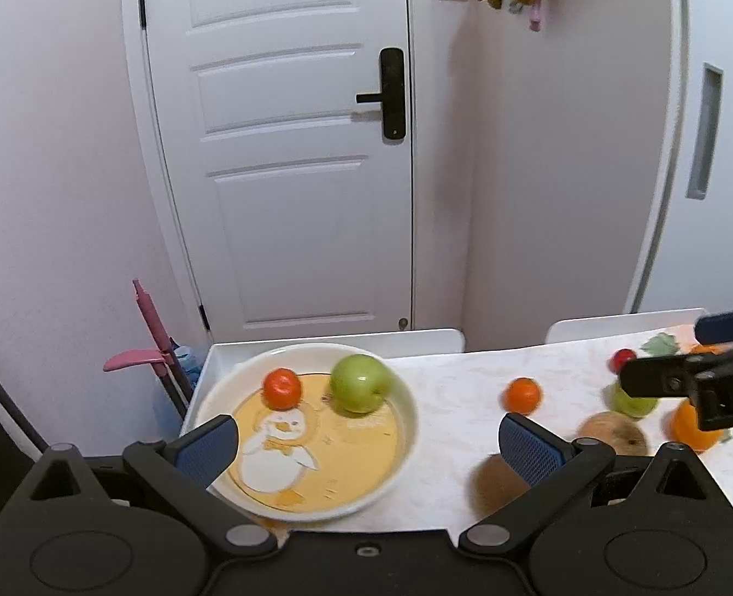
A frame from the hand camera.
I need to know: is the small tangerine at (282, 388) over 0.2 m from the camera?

yes

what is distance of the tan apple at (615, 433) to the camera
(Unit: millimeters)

Roughly 264 mm.

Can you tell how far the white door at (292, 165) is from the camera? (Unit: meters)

Estimated at 1.17 m.

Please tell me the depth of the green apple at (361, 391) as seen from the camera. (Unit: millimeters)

I'd estimate 348 mm.

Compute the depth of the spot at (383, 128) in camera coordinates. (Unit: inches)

44 in.

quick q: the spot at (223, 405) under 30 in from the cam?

yes

